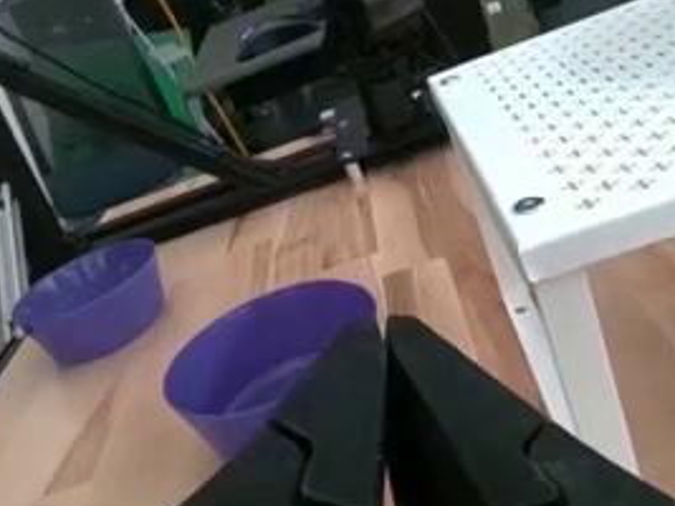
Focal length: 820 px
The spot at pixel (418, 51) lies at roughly 76.2 cm from the camera.
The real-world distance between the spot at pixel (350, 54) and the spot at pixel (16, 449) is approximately 41.9 cm.
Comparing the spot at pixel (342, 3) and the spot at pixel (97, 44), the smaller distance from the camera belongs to the spot at pixel (342, 3).
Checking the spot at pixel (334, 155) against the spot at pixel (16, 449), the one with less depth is the spot at pixel (16, 449).
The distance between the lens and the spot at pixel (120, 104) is 77.0 cm.
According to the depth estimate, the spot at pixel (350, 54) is 72.2 cm from the camera.
